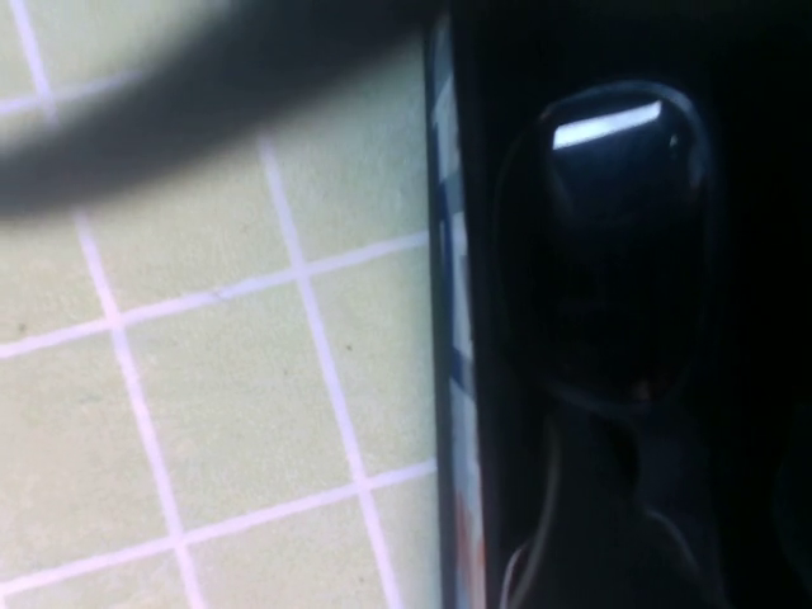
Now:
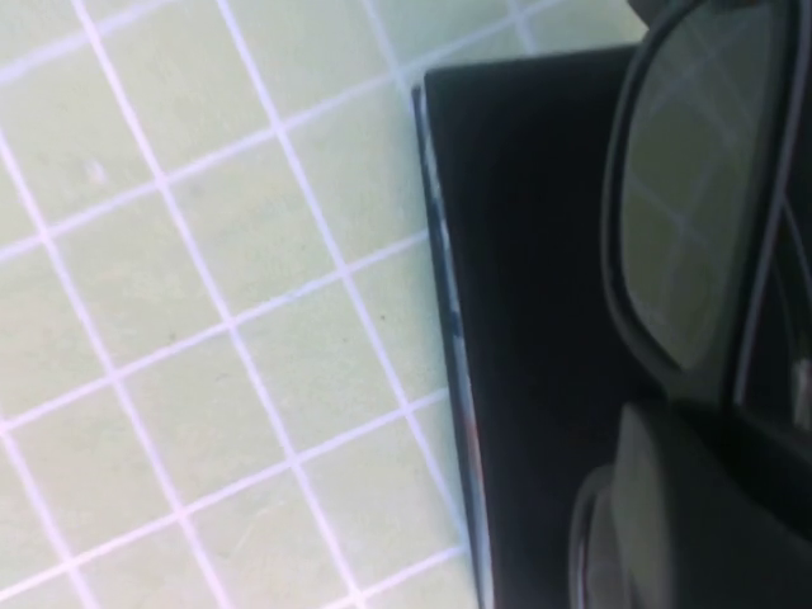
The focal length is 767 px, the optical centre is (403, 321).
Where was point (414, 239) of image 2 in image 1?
[412, 239]
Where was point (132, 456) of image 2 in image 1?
out of view
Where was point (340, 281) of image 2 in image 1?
[294, 284]
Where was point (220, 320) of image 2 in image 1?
[100, 315]
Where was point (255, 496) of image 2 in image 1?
[113, 585]
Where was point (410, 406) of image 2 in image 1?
[368, 483]
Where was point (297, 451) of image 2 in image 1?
[186, 526]
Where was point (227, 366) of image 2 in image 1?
[101, 384]
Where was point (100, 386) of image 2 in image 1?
out of view
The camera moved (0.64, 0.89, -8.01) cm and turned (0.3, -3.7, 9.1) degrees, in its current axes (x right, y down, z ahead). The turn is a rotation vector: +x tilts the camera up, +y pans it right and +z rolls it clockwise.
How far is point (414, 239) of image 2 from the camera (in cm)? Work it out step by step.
In image 1: (412, 239)
Lens distortion: small
Without the rotation = (412, 239) rotated by (-0.3, 3.7, -9.1) degrees = (449, 239)
Shift in x = 449 - 414 = 35 px
Pixels from centre = 449 - 403 = 46 px
Depth = (focal length * move right - pixels from centre * move ahead) / shift = (767 * 0.64 - 46 * (-8.01)) / 35 = (490.88 - (-368.46)) / 35 = 859.34 / 35 = 24.6 cm
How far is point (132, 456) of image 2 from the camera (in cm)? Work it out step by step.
In image 1: out of view, so can't triangulate
Estimated depth ~ 24.8 cm
